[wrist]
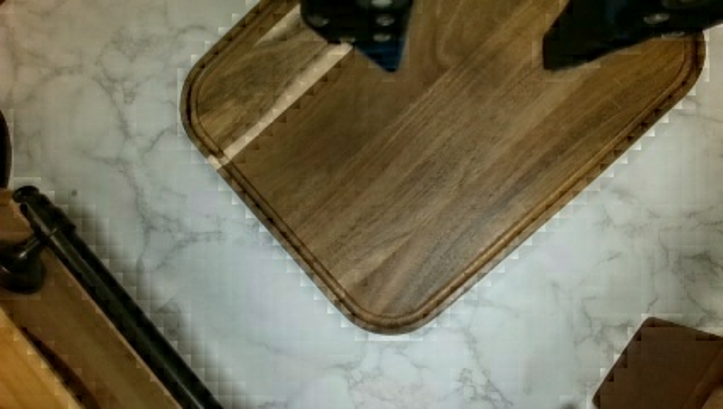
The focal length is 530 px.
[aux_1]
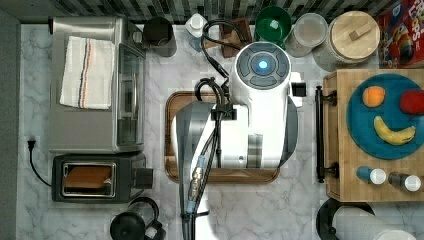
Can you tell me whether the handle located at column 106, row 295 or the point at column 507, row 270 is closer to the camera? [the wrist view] The handle located at column 106, row 295.
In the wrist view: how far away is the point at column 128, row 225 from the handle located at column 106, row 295 0.116 m.
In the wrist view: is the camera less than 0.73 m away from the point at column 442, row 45 Yes.
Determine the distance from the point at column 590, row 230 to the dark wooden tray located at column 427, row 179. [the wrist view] 0.144 m.
